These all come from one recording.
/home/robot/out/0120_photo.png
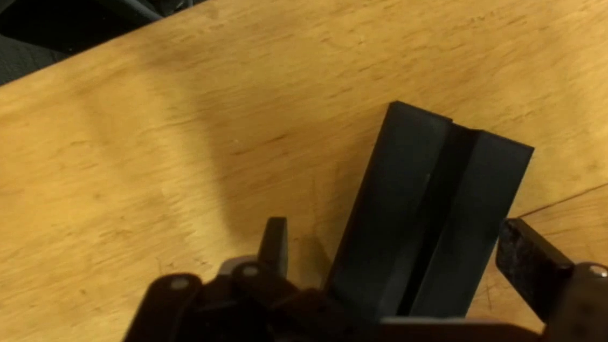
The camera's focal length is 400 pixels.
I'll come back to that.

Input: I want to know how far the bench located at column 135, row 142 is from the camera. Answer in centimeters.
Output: That's 18.6 cm.
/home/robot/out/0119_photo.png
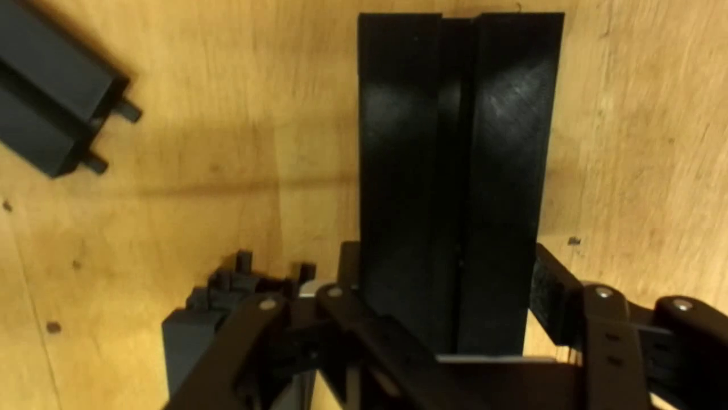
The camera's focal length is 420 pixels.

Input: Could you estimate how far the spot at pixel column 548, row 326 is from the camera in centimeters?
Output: The camera is 14.0 cm from the spot at pixel column 548, row 326.
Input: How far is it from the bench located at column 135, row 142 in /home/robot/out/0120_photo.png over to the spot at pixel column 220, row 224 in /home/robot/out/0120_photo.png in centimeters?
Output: They're about 5.4 cm apart.
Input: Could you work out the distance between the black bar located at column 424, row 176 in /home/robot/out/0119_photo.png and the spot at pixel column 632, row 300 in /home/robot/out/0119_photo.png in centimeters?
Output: About 15.3 cm, straight-line.
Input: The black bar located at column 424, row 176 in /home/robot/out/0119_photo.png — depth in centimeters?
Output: Its depth is about 14.1 cm.
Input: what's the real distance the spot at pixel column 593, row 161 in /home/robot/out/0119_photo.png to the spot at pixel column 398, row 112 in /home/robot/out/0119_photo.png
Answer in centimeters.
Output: It's about 11.7 cm.
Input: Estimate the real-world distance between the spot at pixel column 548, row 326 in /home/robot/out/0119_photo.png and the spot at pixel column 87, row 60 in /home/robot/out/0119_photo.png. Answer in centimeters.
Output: About 22.3 cm apart.
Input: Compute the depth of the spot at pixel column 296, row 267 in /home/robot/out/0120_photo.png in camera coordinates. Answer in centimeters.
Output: It's about 19.5 cm away.
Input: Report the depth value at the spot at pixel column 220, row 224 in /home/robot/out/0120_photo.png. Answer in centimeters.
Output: Depth: 19.2 cm.
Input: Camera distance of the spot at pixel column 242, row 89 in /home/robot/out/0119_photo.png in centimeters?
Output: Roughly 20.2 cm.
